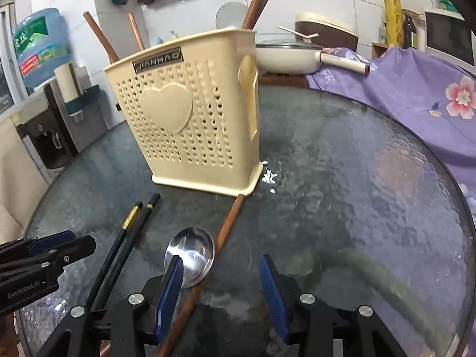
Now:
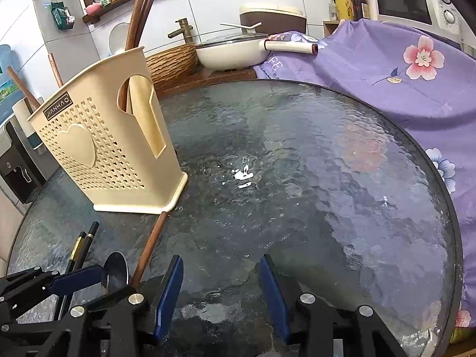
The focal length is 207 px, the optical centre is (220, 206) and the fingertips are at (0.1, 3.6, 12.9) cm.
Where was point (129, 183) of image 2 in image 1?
[215, 159]
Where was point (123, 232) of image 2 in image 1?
[189, 209]
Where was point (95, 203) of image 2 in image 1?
[156, 175]
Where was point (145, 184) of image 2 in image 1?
[235, 162]
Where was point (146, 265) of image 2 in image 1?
[224, 244]
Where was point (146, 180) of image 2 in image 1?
[238, 159]
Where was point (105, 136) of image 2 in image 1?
[212, 103]
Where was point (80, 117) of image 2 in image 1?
[187, 77]
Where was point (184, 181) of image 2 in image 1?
[260, 169]
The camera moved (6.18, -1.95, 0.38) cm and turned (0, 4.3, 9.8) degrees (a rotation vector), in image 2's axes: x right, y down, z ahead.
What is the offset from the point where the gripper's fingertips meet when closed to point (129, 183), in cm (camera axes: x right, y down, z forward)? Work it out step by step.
In image 1: (215, 159)
Lens distortion: too large to triangulate
Estimated depth ≈ 18.6 cm
Right of the camera ≈ -8.9 cm
Down from the camera ≈ -2.2 cm
Offset = (right, down, depth) − fingertips = (-8.9, -2.2, 18.6) − (0.1, 3.6, 12.9) = (-9.0, -5.8, 5.7) cm
Between the fingers? no
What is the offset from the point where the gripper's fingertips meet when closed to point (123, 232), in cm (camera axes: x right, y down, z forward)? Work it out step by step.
In image 1: (189, 209)
Lens distortion: too large to triangulate
Estimated depth ≈ 20.8 cm
Right of the camera ≈ -10.7 cm
Down from the camera ≈ 2.9 cm
Offset = (right, down, depth) − fingertips = (-10.7, 2.9, 20.8) − (0.1, 3.6, 12.9) = (-10.8, -0.7, 7.9) cm
Between the fingers? no
